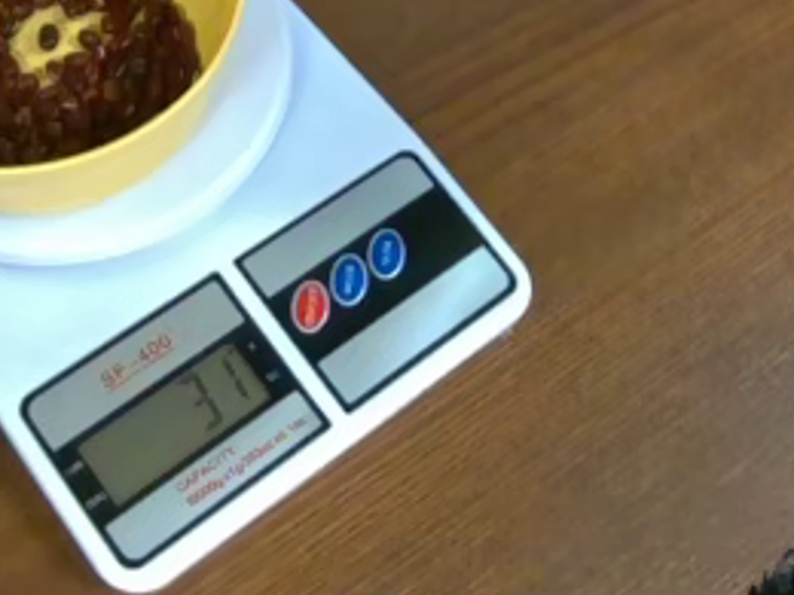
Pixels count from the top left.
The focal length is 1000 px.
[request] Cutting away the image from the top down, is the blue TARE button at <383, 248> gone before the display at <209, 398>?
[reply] Yes
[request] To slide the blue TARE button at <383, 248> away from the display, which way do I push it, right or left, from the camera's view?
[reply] Right
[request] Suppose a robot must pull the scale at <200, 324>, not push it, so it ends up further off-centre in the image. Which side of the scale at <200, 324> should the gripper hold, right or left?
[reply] Left
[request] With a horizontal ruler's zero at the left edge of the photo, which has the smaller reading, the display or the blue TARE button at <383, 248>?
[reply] The display
